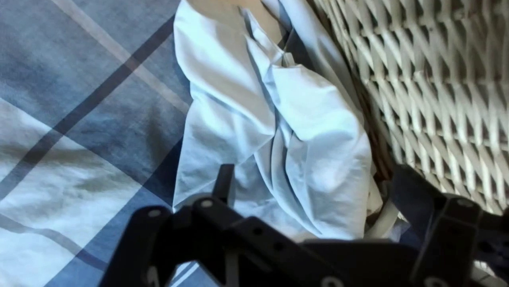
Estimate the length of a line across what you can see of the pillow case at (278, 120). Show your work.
True size ~ 15.7 cm
Edges: (186, 120), (362, 121)
Size in pixels = sqrt((362 - 186)**2 + (121 - 120)**2) = 176 px
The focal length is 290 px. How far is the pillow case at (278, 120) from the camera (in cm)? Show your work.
Depth = focal length * true size / size in pixels = 290 * 15.7 / 176 = 25.9 cm
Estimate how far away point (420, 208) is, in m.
0.132
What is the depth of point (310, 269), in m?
0.073
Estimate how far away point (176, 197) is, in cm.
26.7
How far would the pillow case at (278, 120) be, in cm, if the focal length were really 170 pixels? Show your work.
Depth = focal length * true size / size in pixels = 170 * 15.7 / 176 = 15.2 cm
